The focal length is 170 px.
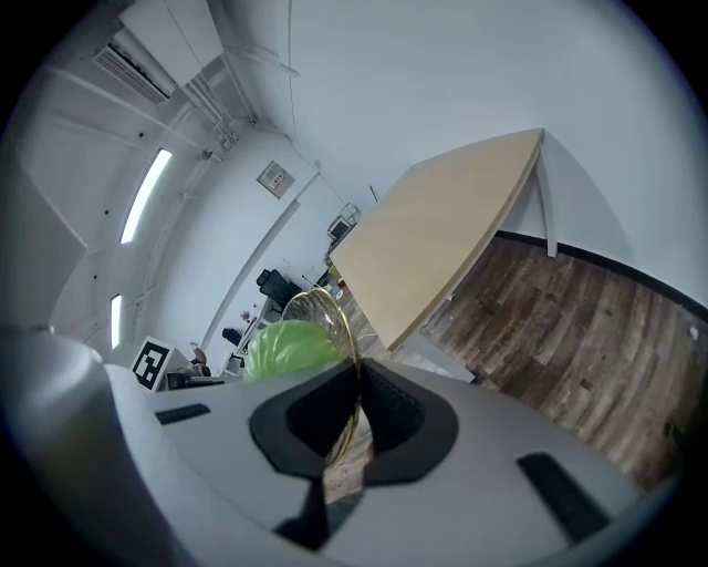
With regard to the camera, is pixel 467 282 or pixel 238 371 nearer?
pixel 467 282

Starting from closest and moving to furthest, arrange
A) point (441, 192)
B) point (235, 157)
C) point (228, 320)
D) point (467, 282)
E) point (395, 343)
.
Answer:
point (395, 343)
point (441, 192)
point (467, 282)
point (235, 157)
point (228, 320)

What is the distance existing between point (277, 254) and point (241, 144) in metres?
2.149

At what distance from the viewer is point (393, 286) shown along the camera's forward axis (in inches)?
18.87

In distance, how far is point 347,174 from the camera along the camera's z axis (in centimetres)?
213.2

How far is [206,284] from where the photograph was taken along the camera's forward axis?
8.984 feet

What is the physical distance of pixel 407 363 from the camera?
109.2 cm

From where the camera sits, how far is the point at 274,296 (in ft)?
9.513

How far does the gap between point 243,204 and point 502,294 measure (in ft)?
12.030

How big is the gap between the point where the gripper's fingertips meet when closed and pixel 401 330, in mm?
286

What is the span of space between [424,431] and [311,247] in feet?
10.982

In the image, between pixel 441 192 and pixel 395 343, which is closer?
pixel 395 343

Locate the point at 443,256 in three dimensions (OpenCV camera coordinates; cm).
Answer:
(22.0, -6.3, 40.1)

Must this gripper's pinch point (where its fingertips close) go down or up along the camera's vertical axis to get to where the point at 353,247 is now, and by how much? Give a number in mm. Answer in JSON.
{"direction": "up", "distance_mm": 242}

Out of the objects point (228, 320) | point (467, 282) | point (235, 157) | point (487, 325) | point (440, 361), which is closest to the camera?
point (440, 361)

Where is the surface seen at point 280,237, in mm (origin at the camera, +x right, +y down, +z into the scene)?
(-1462, -815, 2938)

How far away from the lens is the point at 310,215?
9.642 ft

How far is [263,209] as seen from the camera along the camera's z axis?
2637 millimetres

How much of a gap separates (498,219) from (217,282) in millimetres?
4065

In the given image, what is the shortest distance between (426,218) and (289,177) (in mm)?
2943

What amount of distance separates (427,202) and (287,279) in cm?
319.1

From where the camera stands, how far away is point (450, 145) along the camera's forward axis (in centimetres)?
75.0

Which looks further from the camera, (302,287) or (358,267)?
(302,287)

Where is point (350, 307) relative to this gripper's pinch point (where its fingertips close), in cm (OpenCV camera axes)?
(-8.9, 27.9, 195.0)

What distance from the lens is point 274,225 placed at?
9.258 ft

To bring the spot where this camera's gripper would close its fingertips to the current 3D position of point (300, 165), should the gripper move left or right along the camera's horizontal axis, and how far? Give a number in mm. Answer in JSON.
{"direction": "left", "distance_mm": 1010}

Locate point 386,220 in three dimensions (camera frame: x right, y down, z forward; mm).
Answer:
(146, -303, 813)
